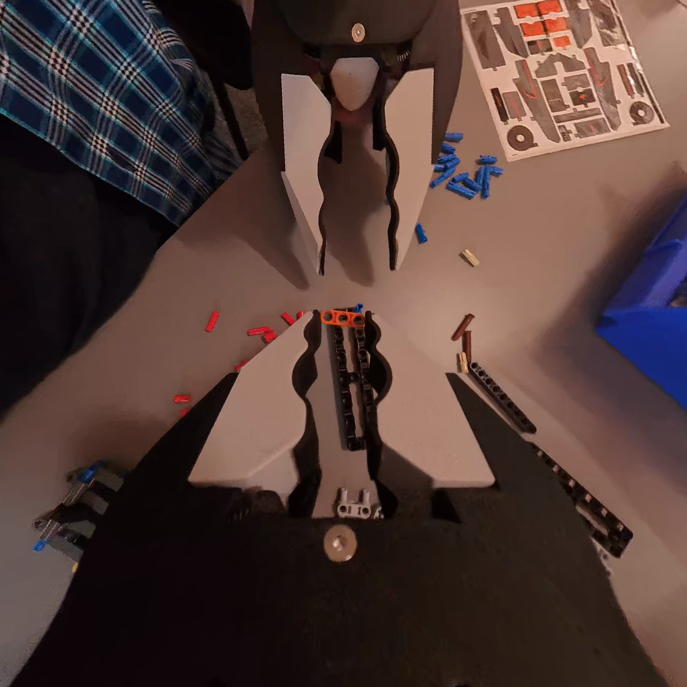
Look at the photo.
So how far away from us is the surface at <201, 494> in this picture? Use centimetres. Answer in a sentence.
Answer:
Seen from the camera, the surface at <201, 494> lies at a depth of 6.0 centimetres.
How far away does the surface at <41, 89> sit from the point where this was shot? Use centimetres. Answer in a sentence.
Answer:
From the viewpoint of this photo, the surface at <41, 89> is 12.2 centimetres away.
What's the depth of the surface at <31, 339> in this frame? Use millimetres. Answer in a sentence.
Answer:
The camera sees the surface at <31, 339> at a depth of 166 millimetres.
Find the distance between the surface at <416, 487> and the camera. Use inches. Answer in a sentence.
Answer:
The range from the camera to the surface at <416, 487> is 2.6 inches.
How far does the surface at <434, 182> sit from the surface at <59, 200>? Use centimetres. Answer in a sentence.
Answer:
The distance separating the surface at <59, 200> and the surface at <434, 182> is roughly 24.2 centimetres.
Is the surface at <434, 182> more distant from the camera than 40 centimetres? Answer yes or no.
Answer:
no
